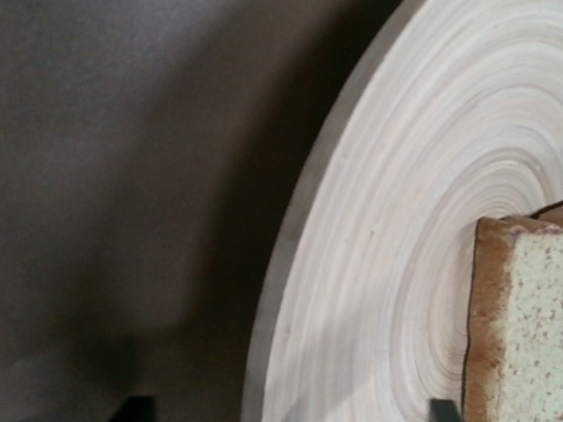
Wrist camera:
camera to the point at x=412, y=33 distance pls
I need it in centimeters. 14.0 cm.
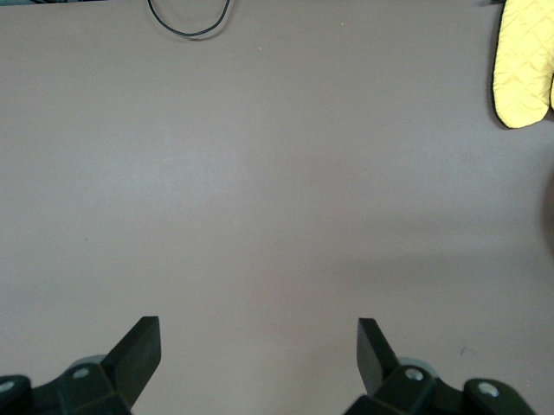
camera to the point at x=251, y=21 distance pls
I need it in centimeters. 61.1 cm.
